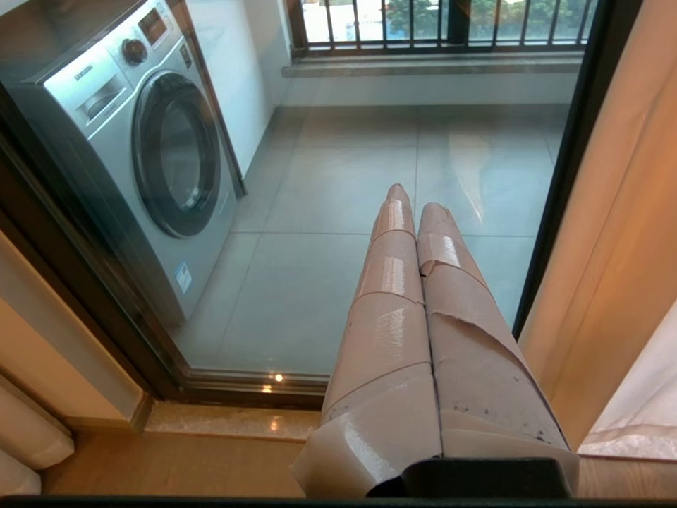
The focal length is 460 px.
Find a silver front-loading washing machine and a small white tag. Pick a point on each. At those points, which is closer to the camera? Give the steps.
Silver front-loading washing machine: pixel (113, 103), depth: about 67.1 cm
Small white tag: pixel (182, 276), depth: about 95.7 cm
Comparison: 67.1 < 95.7
Closer to the camera: silver front-loading washing machine
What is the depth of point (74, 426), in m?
1.246
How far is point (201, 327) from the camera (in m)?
1.092
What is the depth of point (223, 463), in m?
1.160
